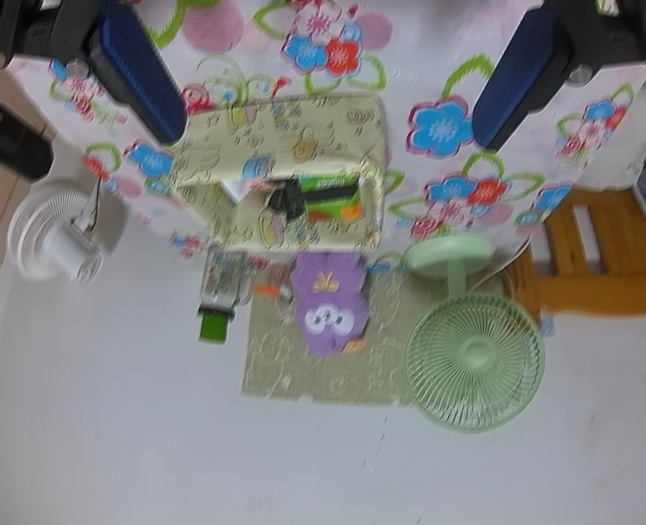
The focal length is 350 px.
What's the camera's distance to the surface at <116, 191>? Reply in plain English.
I'd estimate 19.4 inches.
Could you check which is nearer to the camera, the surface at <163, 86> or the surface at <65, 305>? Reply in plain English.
The surface at <163, 86> is in front.
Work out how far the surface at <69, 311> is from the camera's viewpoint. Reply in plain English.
About 32.2 inches from the camera.
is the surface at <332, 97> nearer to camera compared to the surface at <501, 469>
Yep.
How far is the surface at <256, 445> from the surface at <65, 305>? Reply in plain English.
Close to 28.0 inches.
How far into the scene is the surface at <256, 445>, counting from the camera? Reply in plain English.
Estimated at 25.6 inches.
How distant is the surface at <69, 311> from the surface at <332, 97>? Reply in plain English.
Looks like 38.5 inches.
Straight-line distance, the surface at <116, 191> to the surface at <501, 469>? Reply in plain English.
roughly 35.7 inches
